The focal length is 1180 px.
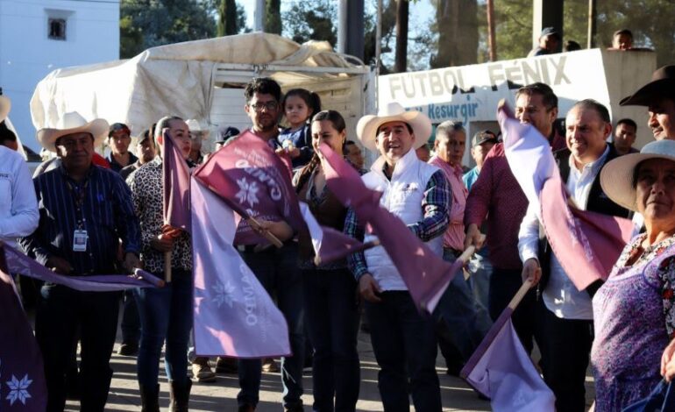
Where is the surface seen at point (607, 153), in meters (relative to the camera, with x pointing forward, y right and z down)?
(6.51, 1.50, -0.29)

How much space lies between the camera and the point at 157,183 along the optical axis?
26.4ft

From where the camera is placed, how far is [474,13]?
22.7 m

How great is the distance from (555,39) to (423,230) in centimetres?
787

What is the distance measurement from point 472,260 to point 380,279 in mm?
3207

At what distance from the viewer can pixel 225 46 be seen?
1522 cm

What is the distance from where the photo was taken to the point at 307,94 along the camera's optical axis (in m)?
8.41

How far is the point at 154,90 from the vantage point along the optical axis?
49.6ft

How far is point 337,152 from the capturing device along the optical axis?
7.50 m

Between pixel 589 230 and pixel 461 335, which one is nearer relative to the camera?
pixel 589 230

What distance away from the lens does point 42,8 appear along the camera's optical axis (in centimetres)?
5694

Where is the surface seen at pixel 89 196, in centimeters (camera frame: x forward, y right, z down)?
(725, -153, -6)

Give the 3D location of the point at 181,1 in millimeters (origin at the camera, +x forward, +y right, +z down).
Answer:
(72000, -9518, -12520)

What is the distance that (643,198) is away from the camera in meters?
5.19

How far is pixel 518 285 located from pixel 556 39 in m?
7.11

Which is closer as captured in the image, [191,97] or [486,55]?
[191,97]

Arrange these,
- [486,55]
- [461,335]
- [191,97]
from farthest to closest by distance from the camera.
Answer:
[486,55]
[191,97]
[461,335]

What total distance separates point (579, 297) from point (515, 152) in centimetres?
86

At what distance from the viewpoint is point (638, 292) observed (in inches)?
190

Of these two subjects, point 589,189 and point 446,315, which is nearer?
point 589,189

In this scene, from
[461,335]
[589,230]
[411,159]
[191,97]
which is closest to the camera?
[589,230]

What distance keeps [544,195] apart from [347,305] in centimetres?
171

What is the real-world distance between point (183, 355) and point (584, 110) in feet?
10.6
